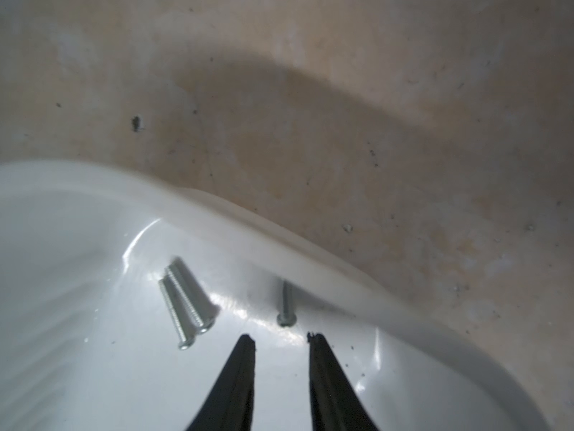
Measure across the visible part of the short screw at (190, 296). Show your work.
True span ≈ 3.6 cm
Opposite edges: (172, 262), (208, 329)
Span in the image = √((208 - 172)² + (329 - 262)²) = 76 px
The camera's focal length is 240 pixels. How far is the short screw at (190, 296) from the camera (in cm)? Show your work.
Depth = focal length × true span / span in the image = 240 × 3.6 / 76 = 11.4 cm
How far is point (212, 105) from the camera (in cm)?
10.5
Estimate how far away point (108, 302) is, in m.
0.117
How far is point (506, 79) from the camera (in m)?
0.100
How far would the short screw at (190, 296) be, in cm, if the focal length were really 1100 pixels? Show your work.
Depth = focal length × true span / span in the image = 1100 × 3.6 / 76 = 52.1 cm
